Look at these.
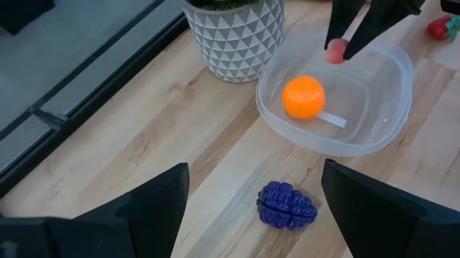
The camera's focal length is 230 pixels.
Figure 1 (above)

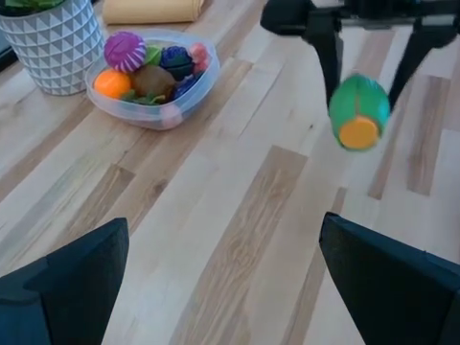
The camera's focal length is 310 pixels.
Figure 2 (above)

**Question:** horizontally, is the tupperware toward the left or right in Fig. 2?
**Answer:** Left.

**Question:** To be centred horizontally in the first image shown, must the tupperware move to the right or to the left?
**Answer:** Left.

